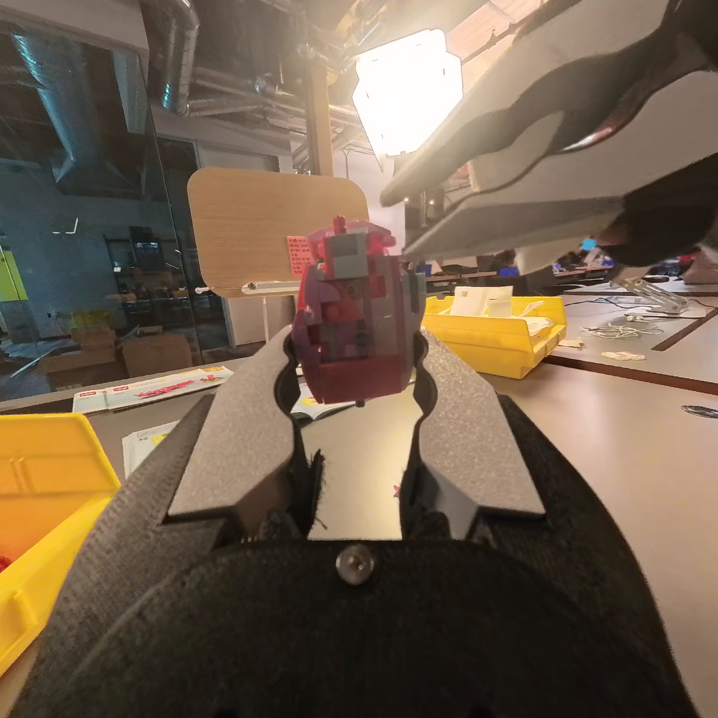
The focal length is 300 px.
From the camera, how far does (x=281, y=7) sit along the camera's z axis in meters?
2.27

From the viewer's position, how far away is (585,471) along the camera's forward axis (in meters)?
0.27

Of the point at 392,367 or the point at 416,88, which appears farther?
the point at 416,88

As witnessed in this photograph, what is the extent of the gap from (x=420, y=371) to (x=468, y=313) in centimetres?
56.0

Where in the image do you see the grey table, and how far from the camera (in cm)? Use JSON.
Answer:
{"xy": [582, 447], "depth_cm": 30.1}

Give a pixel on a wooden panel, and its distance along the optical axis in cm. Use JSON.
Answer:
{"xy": [252, 217], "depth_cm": 55.7}

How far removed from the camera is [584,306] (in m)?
1.13

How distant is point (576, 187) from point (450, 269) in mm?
3262

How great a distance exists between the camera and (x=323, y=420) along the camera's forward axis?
385 millimetres

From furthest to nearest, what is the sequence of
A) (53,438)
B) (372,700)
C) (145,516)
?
(53,438), (145,516), (372,700)

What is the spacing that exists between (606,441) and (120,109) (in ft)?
16.71

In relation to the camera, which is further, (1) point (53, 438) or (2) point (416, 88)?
(2) point (416, 88)

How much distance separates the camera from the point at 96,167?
408.0cm

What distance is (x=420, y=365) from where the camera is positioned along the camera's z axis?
4.22 inches

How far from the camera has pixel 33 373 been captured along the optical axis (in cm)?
323.5

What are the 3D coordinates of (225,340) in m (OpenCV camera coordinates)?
(-1.853, -0.257, 4.176)

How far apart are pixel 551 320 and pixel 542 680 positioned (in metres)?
0.66

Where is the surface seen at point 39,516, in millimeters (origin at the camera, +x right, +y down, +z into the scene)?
(-204, 101, 192)

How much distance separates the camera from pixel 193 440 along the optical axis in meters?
0.08
